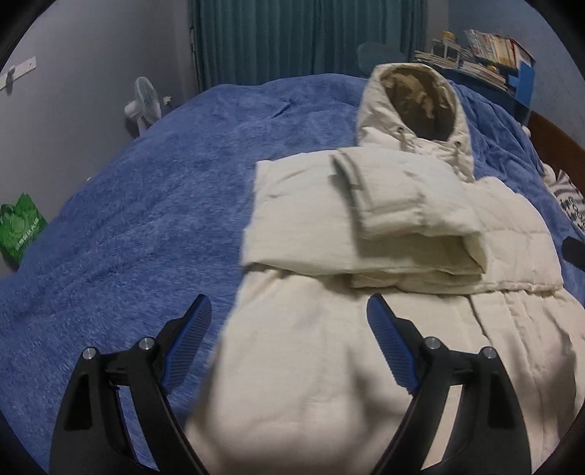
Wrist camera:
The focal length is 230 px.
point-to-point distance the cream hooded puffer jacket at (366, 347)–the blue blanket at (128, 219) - 34 cm
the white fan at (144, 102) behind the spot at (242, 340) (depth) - 96 cm
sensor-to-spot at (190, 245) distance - 23 cm
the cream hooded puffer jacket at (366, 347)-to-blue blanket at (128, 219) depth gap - 13 cm
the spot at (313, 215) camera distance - 21 cm
